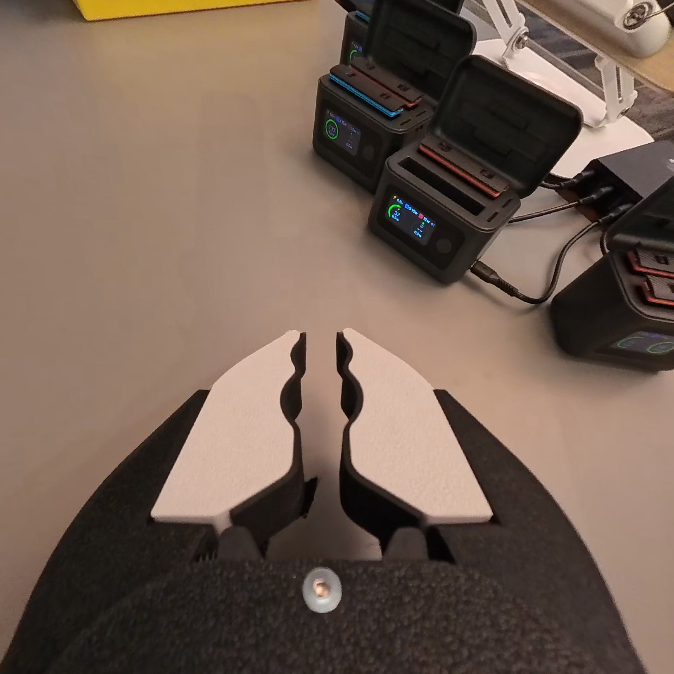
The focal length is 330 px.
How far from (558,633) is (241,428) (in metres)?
0.067

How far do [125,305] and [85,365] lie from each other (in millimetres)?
39

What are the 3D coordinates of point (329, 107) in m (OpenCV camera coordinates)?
(-0.006, -0.156, 0.239)

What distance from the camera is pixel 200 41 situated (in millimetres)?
336

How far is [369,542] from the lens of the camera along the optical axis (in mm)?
144

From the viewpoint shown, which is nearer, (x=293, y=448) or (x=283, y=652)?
(x=283, y=652)

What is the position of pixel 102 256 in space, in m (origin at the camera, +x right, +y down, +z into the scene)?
(-0.140, -0.047, 0.195)

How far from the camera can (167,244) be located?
208mm

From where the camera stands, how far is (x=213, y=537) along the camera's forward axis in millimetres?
59

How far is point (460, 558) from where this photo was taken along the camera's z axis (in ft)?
0.183

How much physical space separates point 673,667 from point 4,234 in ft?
1.304

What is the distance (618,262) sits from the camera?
188 mm

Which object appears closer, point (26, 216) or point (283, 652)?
point (283, 652)

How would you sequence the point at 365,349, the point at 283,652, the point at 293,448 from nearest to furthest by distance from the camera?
the point at 283,652 < the point at 293,448 < the point at 365,349

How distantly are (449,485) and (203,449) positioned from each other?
5.5cm

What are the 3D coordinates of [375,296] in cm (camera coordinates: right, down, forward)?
(2.4, -2.4, 21.4)

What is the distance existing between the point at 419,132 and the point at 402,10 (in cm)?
7.5

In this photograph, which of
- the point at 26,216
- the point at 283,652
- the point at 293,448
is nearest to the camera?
the point at 283,652

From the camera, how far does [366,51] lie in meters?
0.256

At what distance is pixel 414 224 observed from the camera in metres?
0.210

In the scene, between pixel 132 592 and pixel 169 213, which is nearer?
pixel 132 592

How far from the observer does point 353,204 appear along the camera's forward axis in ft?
0.833
